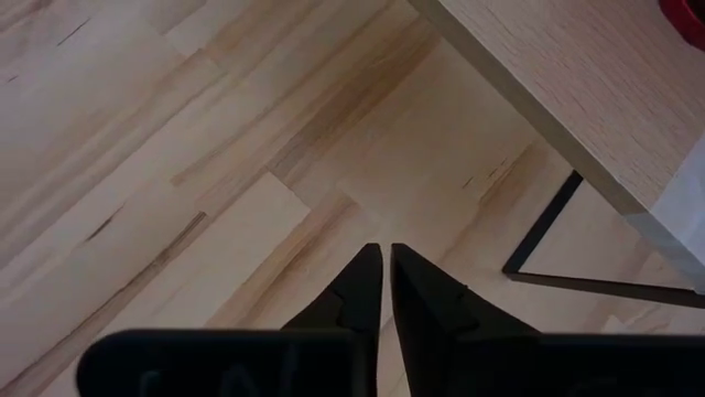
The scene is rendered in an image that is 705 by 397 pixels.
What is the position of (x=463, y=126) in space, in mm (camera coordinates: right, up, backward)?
(87, 61, -286)

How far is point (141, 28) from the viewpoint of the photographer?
250 mm

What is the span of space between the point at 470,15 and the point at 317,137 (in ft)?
0.501

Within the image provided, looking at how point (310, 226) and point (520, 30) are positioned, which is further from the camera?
point (310, 226)

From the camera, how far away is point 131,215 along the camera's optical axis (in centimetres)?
23.3

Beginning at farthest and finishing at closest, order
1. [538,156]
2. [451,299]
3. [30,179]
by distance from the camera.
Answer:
[538,156] → [30,179] → [451,299]

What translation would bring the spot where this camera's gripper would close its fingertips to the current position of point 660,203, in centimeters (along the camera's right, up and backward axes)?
(10.3, 1.9, -2.1)

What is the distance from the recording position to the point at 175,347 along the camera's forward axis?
3.5cm

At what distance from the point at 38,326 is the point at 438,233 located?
0.879ft

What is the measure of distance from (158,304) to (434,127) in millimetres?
233

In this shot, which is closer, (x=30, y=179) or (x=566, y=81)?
(x=566, y=81)

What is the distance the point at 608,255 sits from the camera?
0.297 m

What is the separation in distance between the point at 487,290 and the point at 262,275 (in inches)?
6.60

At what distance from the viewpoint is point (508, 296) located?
0.275 m

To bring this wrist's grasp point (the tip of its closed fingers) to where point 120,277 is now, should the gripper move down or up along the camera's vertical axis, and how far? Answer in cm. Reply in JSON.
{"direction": "down", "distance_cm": 2.9}

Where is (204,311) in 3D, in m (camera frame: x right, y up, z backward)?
(-0.099, -0.072, -0.233)

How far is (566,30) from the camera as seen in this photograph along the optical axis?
134mm

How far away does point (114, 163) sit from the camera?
0.235 meters

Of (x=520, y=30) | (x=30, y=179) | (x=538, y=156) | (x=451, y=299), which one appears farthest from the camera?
(x=538, y=156)

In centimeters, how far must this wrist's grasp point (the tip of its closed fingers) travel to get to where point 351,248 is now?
14.8

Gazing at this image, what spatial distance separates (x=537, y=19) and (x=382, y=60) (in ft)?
0.529

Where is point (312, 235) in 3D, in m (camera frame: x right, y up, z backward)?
(-0.030, -0.023, -0.253)

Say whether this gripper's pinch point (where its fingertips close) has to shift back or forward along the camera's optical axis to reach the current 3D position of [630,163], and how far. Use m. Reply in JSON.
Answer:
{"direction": "forward", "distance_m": 0.021}

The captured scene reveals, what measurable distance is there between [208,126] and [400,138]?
140mm

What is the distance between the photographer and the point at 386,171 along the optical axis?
26.9 cm

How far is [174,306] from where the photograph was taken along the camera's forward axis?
0.756 ft
